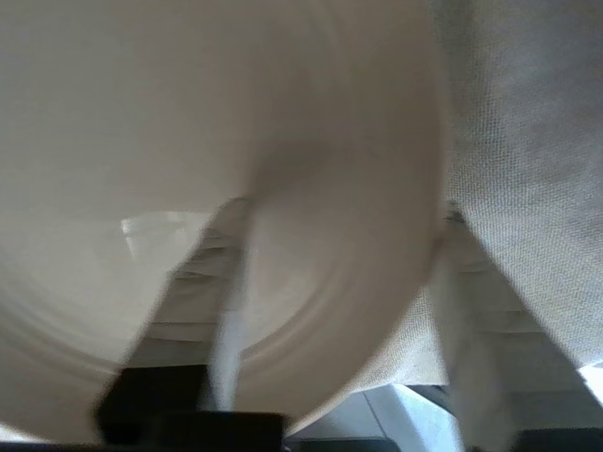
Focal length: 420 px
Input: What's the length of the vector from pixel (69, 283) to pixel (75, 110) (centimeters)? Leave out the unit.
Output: 6.6
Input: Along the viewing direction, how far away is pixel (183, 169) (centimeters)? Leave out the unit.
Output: 14.6
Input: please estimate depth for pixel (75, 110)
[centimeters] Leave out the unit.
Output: 13.6
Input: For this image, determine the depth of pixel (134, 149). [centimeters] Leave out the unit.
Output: 14.4
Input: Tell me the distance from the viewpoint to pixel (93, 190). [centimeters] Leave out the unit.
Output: 15.0
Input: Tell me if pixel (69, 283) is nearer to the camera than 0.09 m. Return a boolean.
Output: False
